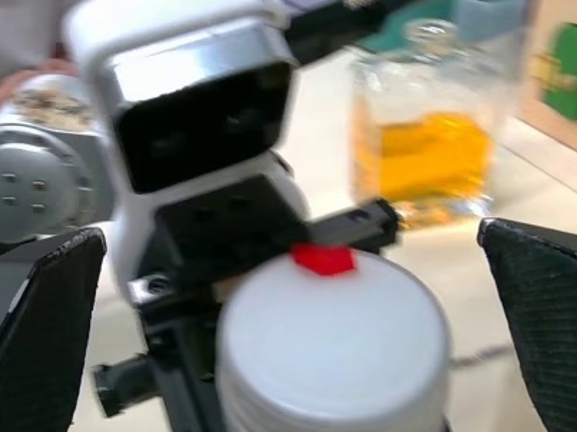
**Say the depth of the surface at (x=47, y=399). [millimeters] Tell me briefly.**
The surface at (x=47, y=399) sits 73 mm from the camera.

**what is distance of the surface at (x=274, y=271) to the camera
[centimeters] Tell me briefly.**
The surface at (x=274, y=271) appears at a camera distance of 9.6 cm.

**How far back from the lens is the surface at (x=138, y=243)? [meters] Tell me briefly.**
In this image, the depth of the surface at (x=138, y=243) is roughly 0.148 m.

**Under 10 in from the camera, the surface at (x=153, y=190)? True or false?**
true

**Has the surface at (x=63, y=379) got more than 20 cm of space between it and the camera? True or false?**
false

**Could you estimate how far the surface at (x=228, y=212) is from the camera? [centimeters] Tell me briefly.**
Seen from the camera, the surface at (x=228, y=212) lies at a depth of 14.8 cm.

